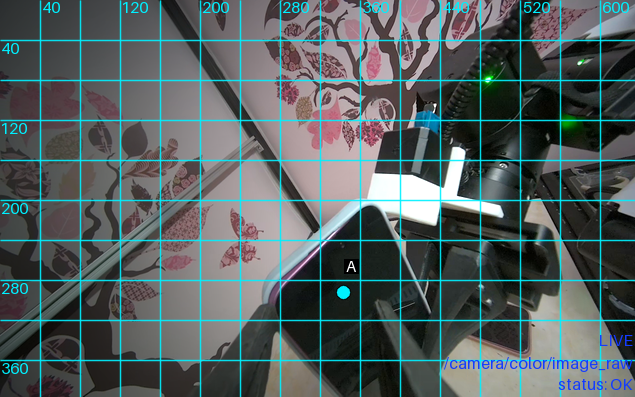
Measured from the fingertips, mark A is nineteen millimetres away.
